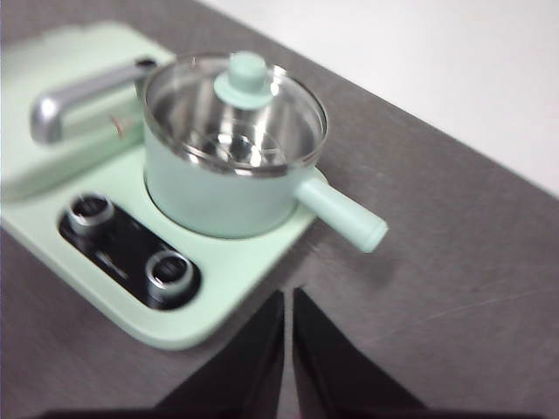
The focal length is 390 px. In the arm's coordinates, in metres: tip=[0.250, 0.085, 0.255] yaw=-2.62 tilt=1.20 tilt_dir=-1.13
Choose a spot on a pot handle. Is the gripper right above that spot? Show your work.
Pot handle: pixel (342, 216)
Where the gripper would land: below the image
Gap right in the image ≈ 0.069 m
Gap up in the image ≈ 0.162 m
Image right, in the arm's axes = (cos(yaw), sin(yaw)) = (cos(-2.62), sin(-2.62)) = (-0.867, -0.498)
Image up, in the arm's axes = (-sin(yaw), cos(yaw)) = (0.498, -0.867)
Move = gap right * image right + gap up * image up = 0.069 * (-0.867, -0.498) + 0.162 * (0.498, -0.867) = (0.021, -0.175) m
Target = tip + move = (0.250, 0.085) + (0.021, -0.175) = (0.271, -0.090) m
Length of the move = sqrt(0.021^2 + (-0.175)^2) = 0.176 m
Lined up (within 0.02 m)? 0.176 >= 0.02, so no
